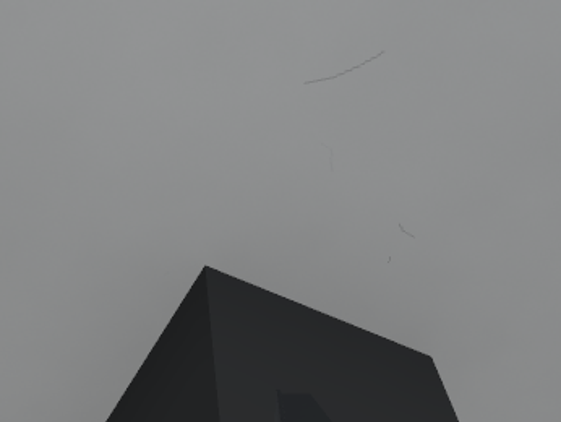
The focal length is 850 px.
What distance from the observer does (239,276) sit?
0.747 feet

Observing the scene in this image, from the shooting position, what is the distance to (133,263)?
8.71 inches

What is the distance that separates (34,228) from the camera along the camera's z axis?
0.694ft

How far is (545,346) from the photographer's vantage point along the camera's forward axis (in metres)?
0.254

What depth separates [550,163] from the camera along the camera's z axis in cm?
22.1

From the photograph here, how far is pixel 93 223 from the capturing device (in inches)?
8.38

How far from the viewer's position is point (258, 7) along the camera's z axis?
18.8 centimetres
